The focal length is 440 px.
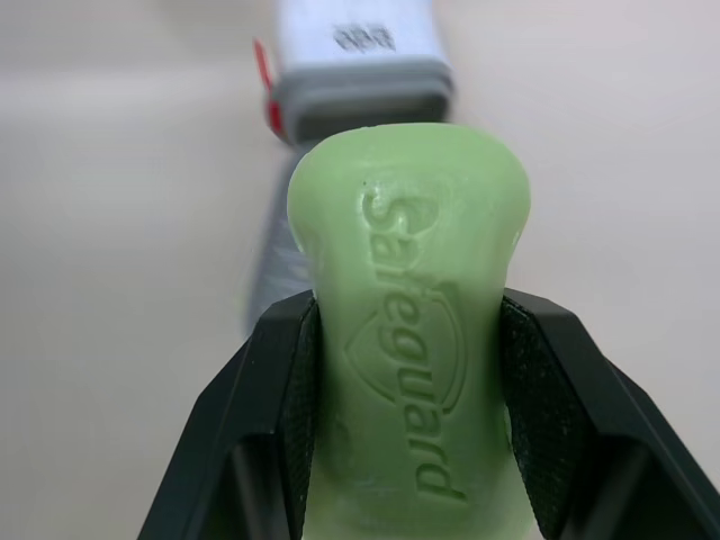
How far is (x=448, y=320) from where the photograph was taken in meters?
0.08

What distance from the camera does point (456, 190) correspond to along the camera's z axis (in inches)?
3.21

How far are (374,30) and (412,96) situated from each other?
0.084 ft

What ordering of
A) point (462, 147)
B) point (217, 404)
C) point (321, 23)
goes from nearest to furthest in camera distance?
point (217, 404), point (462, 147), point (321, 23)

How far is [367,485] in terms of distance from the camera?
7.9 centimetres

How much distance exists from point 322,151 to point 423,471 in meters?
0.06

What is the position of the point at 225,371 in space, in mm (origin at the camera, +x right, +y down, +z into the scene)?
(-21, 16, 66)

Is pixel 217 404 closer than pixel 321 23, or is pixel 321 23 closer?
pixel 217 404

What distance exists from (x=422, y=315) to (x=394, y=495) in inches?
1.30

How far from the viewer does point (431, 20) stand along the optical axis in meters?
0.16

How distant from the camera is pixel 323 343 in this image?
81 millimetres

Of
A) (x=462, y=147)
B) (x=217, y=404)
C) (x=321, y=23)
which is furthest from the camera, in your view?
(x=321, y=23)

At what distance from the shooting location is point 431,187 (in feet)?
0.27

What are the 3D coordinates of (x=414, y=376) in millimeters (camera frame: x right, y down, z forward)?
(9, 19, 77)

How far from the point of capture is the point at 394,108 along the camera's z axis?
0.510ft

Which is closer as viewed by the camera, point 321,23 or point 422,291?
point 422,291

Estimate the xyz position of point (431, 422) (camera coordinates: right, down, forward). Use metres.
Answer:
(0.012, 0.027, 0.077)

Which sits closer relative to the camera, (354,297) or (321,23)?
(354,297)

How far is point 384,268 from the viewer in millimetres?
80

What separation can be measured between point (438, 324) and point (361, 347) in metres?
0.01

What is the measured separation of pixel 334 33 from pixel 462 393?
12.8 centimetres

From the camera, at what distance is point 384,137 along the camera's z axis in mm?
87
